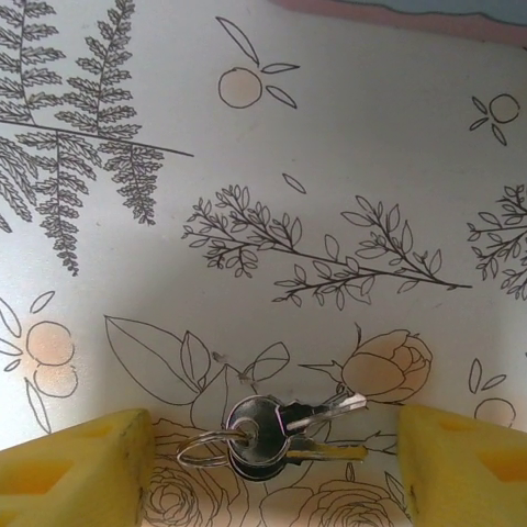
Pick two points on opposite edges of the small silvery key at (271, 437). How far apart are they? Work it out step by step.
True size ≈ 1.7 cm
Opposite edges: (271, 396), (272, 476)
Apparent size = √((272 − 271)² + (476 − 396)²) = 80 px
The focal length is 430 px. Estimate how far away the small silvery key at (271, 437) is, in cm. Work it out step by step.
Depth = focal length × true size / apparent size = 430 × 1.7 / 80 = 9.1 cm
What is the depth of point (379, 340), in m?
0.090
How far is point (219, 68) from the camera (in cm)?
8.3
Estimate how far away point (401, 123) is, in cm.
8.4
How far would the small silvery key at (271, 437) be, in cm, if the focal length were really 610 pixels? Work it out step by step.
Depth = focal length × true size / apparent size = 610 × 1.7 / 80 = 13.0 cm
